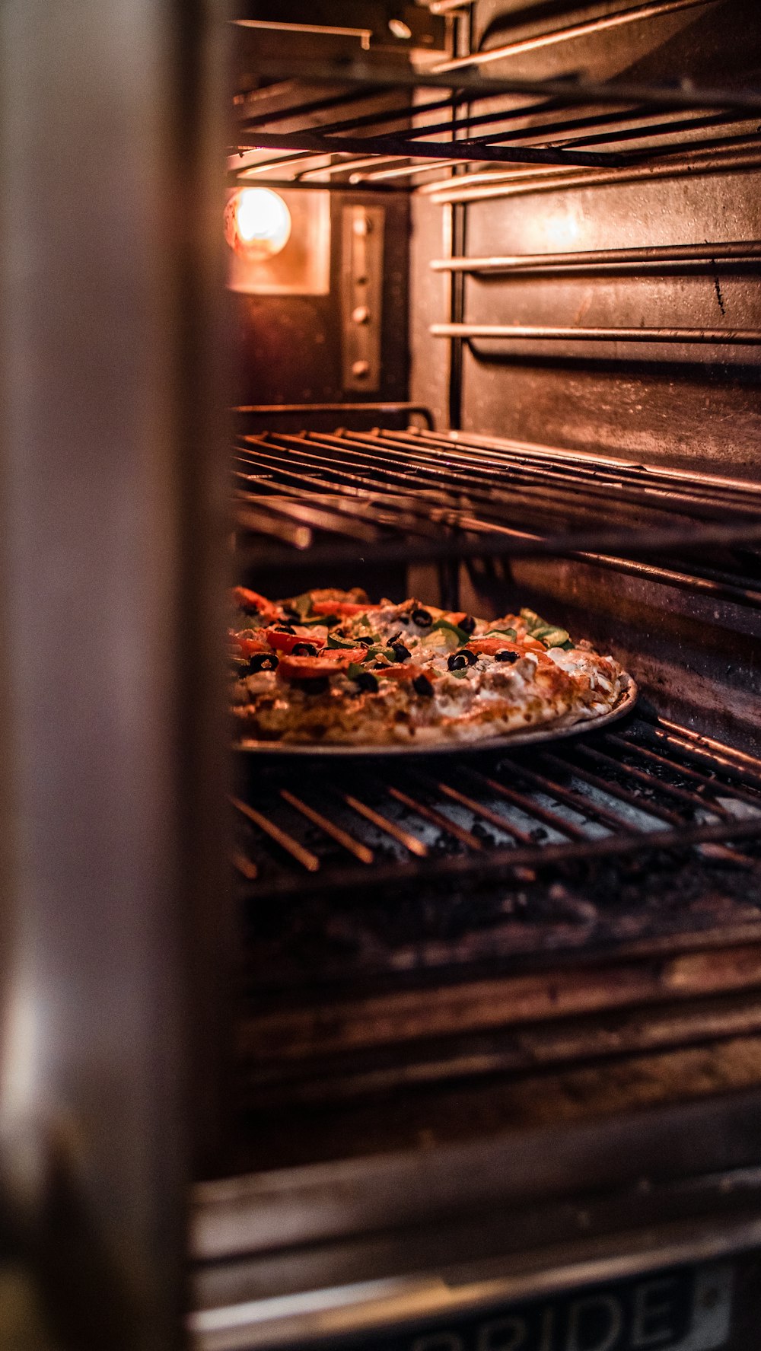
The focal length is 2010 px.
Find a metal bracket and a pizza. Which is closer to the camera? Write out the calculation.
Metal bracket: pixel (361, 296), depth ≈ 166.1 cm
Pizza: pixel (405, 673), depth ≈ 129.4 cm
Comparison: 129.4 < 166.1
Closer: pizza
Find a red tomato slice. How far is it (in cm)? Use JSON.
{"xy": [320, 662], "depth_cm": 127.4}
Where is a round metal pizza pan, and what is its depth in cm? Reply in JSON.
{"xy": [447, 747], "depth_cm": 118.9}
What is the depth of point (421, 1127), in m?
0.90
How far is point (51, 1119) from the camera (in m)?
0.86
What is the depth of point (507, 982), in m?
0.96
